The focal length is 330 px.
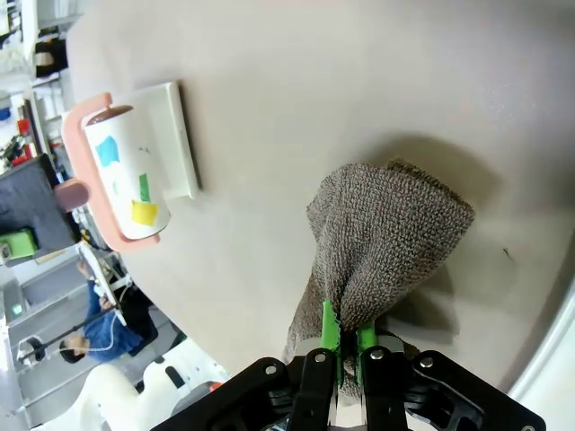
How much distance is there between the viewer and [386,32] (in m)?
0.12

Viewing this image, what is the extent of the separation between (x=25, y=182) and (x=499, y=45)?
302mm

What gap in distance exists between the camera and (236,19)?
0.590 ft

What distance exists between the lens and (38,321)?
12.197ft

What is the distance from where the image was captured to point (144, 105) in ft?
0.81

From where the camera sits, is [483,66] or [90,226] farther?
[90,226]

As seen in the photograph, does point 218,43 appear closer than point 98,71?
Yes

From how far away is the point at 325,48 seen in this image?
0.15 m

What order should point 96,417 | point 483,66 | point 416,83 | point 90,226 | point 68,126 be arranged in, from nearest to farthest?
point 483,66 → point 416,83 → point 68,126 → point 96,417 → point 90,226

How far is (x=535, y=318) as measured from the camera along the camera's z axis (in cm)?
12.4

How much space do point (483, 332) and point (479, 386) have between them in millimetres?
94

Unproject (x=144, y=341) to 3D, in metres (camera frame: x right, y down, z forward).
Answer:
(-1.188, 0.999, 2.533)

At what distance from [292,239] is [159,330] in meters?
3.04

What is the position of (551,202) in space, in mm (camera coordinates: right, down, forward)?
(111, -9, 103)

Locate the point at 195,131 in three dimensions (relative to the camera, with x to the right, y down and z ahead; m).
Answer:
(-0.074, -0.080, 0.265)

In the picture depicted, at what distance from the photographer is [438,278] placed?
160 mm

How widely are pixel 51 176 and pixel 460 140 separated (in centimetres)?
26.9

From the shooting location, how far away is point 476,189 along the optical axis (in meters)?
0.13

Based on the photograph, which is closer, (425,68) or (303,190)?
(425,68)

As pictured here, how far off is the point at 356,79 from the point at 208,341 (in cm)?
45.7

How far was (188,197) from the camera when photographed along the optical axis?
1.064 ft

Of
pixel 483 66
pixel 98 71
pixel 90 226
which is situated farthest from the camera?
pixel 90 226

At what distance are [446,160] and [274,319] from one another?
0.22 metres
